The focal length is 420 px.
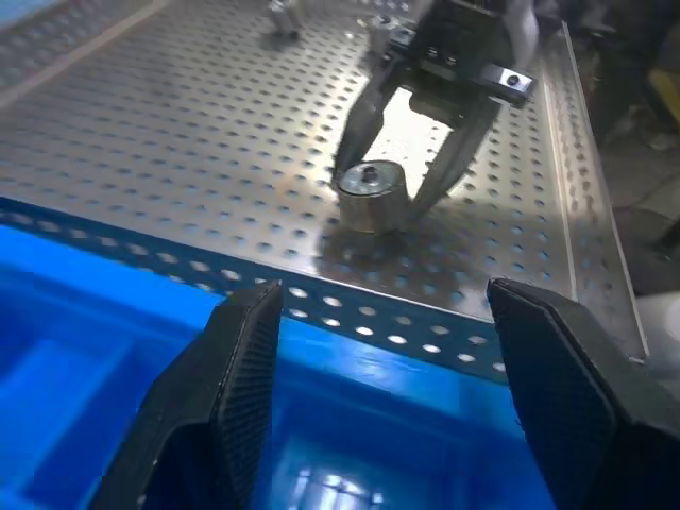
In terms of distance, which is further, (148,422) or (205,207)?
(205,207)

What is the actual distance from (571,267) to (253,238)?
0.576ft

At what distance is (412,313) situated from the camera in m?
0.172

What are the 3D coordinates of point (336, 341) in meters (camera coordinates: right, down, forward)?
(-0.001, 0.023, 0.115)

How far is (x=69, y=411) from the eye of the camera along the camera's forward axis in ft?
0.414

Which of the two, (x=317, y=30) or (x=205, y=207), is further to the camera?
(x=317, y=30)

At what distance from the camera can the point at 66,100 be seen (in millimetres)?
314

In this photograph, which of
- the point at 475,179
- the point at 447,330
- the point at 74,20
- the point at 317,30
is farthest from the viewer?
the point at 317,30

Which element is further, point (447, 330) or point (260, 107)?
point (260, 107)

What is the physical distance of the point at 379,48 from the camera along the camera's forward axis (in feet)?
1.283

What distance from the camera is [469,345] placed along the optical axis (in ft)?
0.568

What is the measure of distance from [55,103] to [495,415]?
363mm

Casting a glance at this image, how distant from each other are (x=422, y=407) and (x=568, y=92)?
321 mm

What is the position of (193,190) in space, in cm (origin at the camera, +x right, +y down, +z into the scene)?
(-9.2, -4.2, 25.7)

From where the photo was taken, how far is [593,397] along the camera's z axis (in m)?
0.062

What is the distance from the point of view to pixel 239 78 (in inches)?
13.84

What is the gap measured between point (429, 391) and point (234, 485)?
0.058 metres

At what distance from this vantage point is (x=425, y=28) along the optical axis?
19.7cm

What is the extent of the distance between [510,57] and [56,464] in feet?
0.787

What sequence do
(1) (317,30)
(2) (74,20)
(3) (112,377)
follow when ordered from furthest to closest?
(1) (317,30) > (2) (74,20) > (3) (112,377)

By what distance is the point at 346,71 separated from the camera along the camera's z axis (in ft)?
1.209

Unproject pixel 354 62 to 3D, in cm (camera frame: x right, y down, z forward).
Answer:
(1.1, -18.1, 38.1)
